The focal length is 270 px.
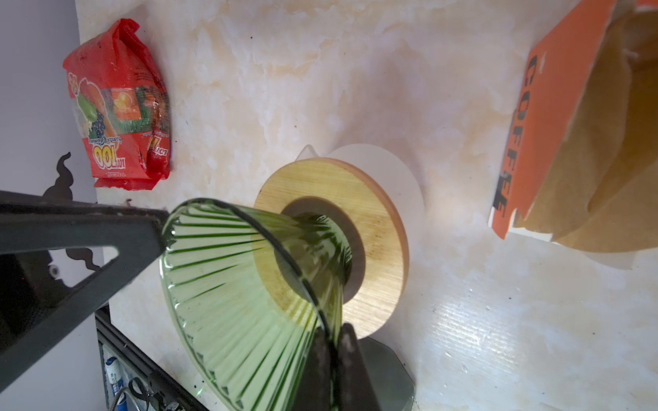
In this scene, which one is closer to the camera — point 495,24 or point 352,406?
point 352,406

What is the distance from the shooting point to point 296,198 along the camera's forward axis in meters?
0.15

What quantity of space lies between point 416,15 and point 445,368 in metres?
0.27

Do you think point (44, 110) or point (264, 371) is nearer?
point (264, 371)

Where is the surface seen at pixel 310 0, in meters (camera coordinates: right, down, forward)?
(-0.016, -0.166, 0.221)

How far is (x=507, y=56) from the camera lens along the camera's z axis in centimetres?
16.7

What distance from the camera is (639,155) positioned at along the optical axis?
0.09 meters

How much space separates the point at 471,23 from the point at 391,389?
28.1cm

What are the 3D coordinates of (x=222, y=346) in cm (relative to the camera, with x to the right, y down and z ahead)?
(-5.1, 6.3, 13.6)

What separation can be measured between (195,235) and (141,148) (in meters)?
0.27

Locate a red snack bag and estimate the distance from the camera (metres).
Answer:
[121, 104], 0.313 metres

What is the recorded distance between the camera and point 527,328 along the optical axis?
0.657 feet

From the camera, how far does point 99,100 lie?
1.054 ft

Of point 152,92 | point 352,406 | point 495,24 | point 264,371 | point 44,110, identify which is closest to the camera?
point 352,406

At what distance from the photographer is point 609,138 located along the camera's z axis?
0.09m

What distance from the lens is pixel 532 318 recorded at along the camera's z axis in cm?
19.7

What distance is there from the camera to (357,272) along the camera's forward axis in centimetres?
14.1

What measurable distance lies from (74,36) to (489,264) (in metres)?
0.69
